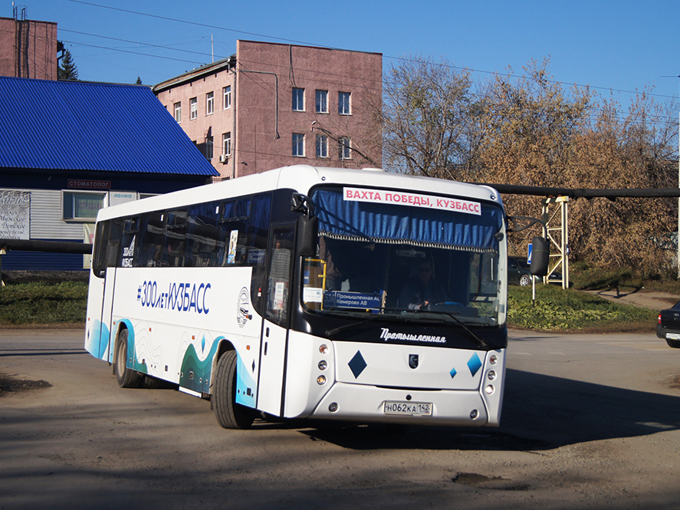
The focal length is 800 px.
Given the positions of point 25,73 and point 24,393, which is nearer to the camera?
point 24,393

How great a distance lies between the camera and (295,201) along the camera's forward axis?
7.94 meters

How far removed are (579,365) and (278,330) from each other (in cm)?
1246

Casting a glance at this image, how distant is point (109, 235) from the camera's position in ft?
47.3

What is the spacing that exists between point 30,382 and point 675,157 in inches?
1845

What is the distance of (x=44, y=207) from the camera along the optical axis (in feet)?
107

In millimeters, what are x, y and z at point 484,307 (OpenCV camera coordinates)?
(1545, 559, 8592)

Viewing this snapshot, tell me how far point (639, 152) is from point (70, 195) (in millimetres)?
32859

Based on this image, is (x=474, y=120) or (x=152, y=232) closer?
(x=152, y=232)

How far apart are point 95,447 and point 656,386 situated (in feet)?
37.8

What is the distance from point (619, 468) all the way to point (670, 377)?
967 cm

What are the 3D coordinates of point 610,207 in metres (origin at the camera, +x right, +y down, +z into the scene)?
(14.85, -2.61, 44.18)

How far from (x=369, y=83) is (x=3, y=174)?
3379 centimetres

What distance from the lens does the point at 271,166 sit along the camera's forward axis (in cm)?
5694

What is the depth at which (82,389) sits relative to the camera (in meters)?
12.3

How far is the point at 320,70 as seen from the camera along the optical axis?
58578 mm

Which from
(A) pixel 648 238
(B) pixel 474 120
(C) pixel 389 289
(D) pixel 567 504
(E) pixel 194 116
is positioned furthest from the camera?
(E) pixel 194 116

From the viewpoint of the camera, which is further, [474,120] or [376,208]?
[474,120]

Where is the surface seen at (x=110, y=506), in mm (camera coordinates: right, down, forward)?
(-1775, 1941, 6088)

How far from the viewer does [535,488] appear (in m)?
7.25

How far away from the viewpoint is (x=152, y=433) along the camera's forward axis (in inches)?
358

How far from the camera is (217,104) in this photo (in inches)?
2369

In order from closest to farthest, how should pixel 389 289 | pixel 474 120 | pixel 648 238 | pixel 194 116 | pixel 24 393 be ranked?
pixel 389 289 → pixel 24 393 → pixel 648 238 → pixel 474 120 → pixel 194 116
